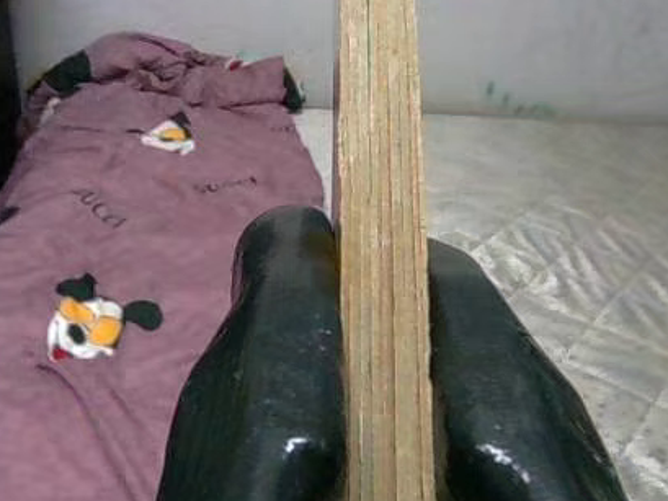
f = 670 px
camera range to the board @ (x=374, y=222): 7.2 centimetres.
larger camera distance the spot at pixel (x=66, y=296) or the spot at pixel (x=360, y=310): The spot at pixel (x=66, y=296).
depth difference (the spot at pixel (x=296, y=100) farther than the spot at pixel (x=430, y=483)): 120.5 centimetres.
